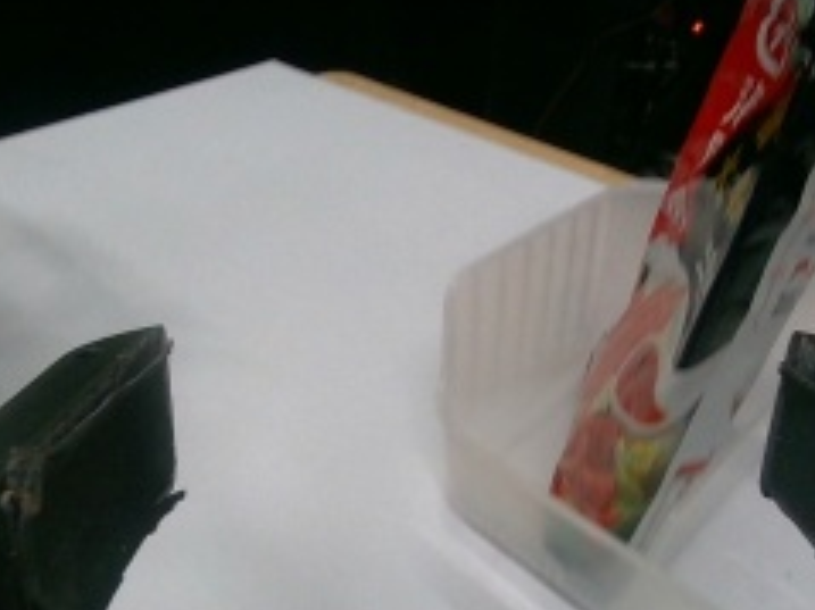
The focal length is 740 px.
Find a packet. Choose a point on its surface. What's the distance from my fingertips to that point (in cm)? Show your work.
Where the fingertips would meet: at (453, 380), depth ≈ 11.2 cm
Packet: at (786, 134), depth ≈ 15.7 cm
Ahead = object depth − fingertip depth = 15.7 − 11.2 = 4.5 cm
Right of the fingertips ≈ 7.4 cm
Down from the fingertips ≈ -4.9 cm
Distance = √(ahead² + right² + down²) = √(4.5² + 7.4² + (-4.9)²) = 10.0 cm
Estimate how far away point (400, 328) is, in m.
0.38
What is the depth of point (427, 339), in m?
0.37
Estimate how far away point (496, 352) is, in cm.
28.3
